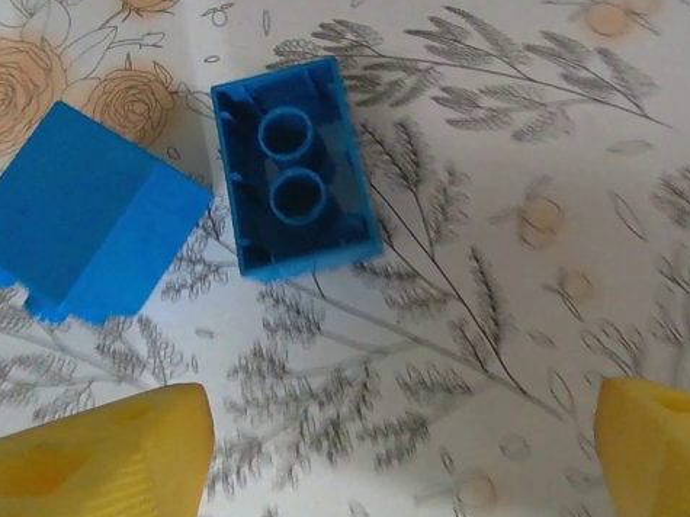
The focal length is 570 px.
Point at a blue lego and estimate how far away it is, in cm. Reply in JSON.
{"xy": [84, 222], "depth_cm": 12.2}
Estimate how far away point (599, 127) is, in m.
0.153
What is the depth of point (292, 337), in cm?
14.4
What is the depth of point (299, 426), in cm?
13.9
